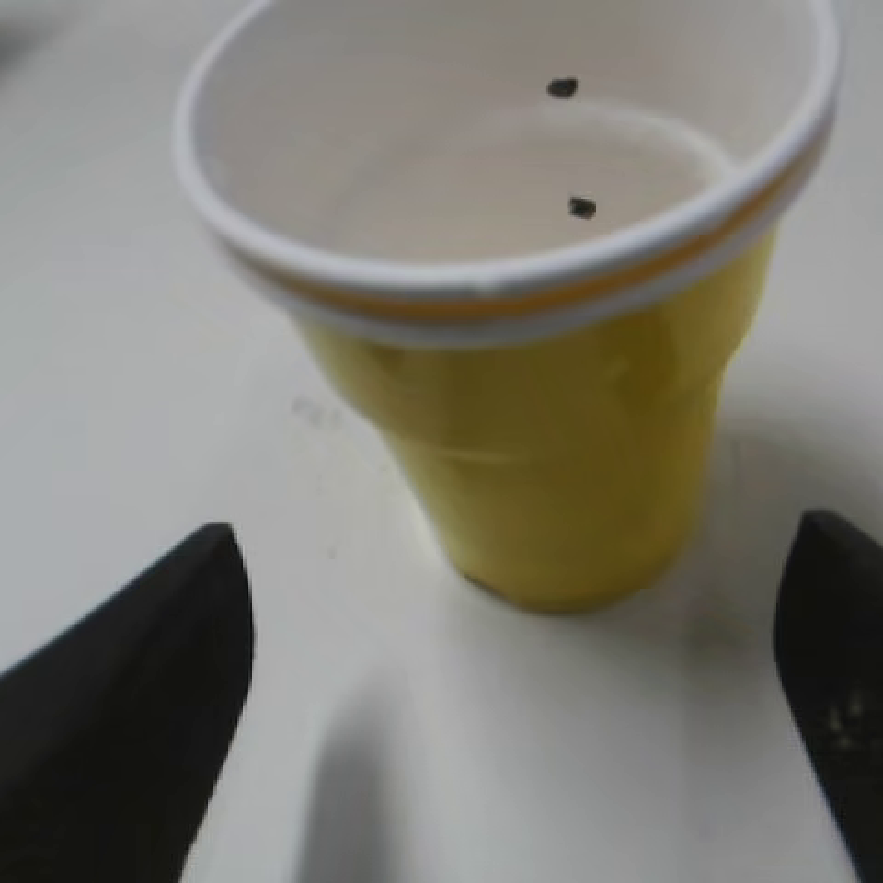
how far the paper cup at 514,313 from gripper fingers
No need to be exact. approximately 2 in
